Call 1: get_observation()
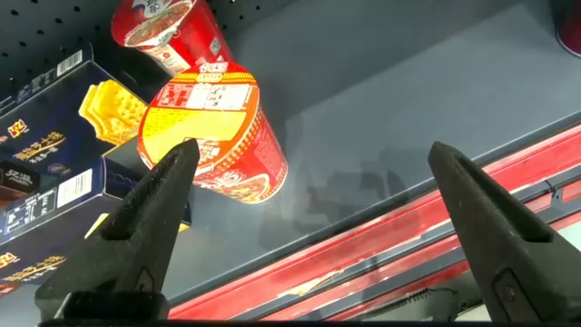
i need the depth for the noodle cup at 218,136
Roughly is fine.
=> 191 mm.
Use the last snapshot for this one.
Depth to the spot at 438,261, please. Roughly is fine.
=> About 672 mm.
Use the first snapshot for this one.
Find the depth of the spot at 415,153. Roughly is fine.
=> The camera is 256 mm from the spot at 415,153.
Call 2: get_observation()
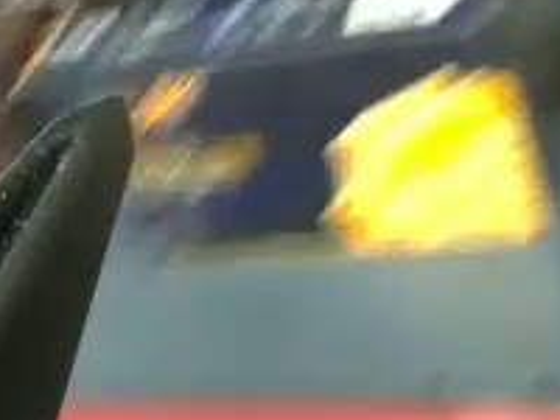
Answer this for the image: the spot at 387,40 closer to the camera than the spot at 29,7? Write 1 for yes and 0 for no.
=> 1
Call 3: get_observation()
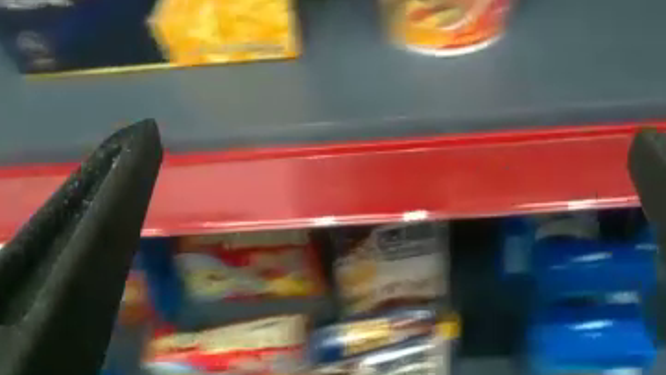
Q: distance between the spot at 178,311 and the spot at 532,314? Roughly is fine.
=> ~388 mm
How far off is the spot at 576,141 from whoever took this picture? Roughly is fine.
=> Approximately 273 mm.
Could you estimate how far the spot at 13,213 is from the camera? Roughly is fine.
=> I'd estimate 315 mm.
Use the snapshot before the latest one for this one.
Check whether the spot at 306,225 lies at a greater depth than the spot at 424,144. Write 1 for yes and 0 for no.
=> 1
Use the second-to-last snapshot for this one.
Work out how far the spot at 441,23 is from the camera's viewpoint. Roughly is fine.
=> It's 252 mm away.
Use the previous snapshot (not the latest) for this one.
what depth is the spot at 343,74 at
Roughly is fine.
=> Looks like 275 mm.
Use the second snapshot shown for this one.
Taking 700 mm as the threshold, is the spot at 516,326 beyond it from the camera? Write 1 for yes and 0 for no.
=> 0
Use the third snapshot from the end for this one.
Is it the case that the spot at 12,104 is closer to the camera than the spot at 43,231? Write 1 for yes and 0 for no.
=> 0
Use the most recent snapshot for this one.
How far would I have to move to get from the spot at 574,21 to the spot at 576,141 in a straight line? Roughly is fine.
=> Looks like 92 mm.
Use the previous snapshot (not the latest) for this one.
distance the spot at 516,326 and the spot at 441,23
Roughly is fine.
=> They're about 112 mm apart.
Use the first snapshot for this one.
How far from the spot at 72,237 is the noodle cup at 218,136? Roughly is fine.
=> Looks like 154 mm.
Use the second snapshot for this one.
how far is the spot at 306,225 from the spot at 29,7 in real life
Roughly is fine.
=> I get 207 mm.
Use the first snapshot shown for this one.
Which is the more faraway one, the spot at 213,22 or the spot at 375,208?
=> I think the spot at 213,22.
